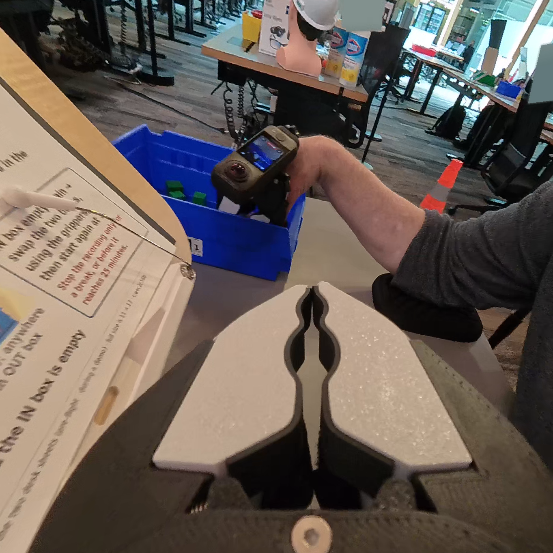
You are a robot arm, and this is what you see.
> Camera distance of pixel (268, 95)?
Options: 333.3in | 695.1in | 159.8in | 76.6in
159.8in
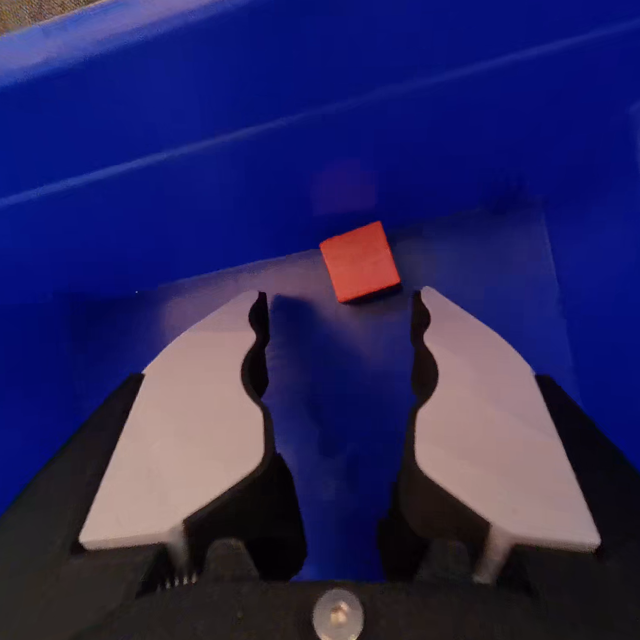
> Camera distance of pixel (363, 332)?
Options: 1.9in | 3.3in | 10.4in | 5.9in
5.9in
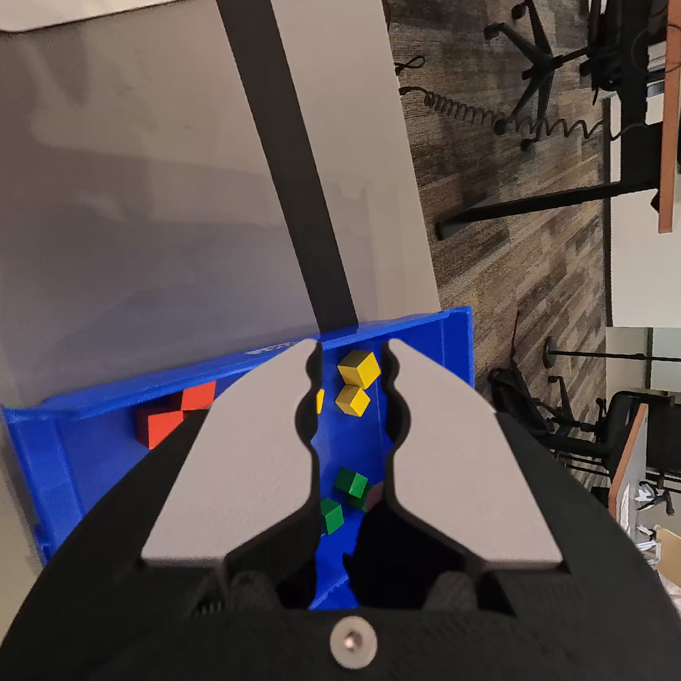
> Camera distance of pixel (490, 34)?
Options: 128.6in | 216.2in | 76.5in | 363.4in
76.5in
